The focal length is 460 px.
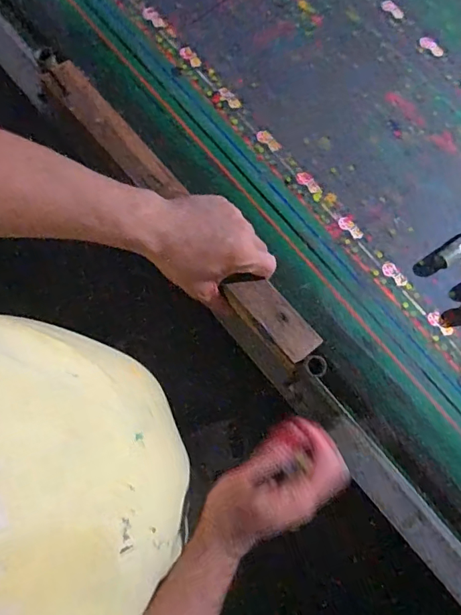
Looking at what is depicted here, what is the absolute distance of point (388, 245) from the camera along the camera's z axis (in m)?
0.560

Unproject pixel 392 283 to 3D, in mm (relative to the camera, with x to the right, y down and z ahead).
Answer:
(191, -28, 544)

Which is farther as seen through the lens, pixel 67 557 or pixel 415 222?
pixel 415 222

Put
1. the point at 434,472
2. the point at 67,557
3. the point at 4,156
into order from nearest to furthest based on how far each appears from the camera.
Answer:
the point at 67,557, the point at 4,156, the point at 434,472

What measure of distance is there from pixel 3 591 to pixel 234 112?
0.537 meters

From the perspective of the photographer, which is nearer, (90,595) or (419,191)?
(90,595)

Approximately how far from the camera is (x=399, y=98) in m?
0.592

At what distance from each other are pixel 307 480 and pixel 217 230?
246mm

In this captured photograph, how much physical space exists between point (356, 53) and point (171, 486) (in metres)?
0.567

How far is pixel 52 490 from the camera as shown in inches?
11.13

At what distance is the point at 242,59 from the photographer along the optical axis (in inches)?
23.59

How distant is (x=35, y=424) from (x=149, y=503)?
11.4 cm

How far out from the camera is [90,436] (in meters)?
0.324

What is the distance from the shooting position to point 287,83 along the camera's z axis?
592 millimetres

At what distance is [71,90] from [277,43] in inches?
10.79

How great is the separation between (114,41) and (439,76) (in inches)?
16.70

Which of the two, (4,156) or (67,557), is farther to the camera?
(4,156)

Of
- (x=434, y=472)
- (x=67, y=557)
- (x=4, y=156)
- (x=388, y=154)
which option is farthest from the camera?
(x=388, y=154)

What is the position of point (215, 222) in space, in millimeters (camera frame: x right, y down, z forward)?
(-15, -84, 460)

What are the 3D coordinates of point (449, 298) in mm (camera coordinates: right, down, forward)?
(256, -11, 540)

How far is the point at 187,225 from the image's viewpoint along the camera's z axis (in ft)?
1.479

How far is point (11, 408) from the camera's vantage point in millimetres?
282

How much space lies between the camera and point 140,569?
339 millimetres
